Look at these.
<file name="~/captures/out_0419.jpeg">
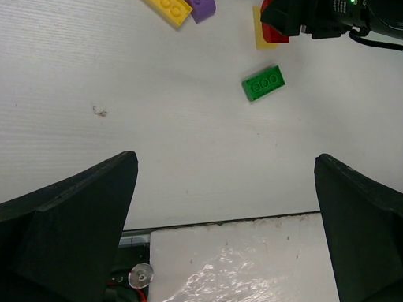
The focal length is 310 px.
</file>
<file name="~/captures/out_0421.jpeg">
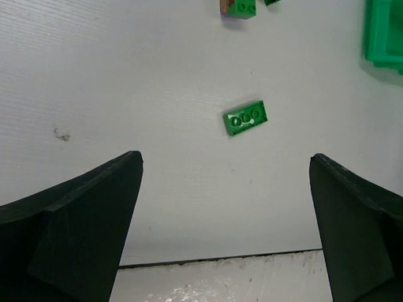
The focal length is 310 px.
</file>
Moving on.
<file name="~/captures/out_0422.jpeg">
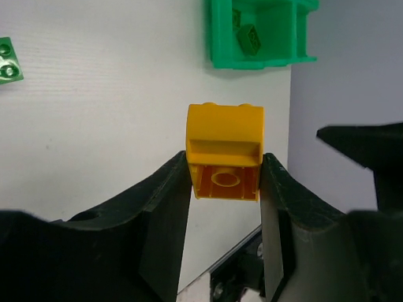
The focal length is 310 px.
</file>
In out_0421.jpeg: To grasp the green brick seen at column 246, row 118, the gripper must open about 3 centimeters.
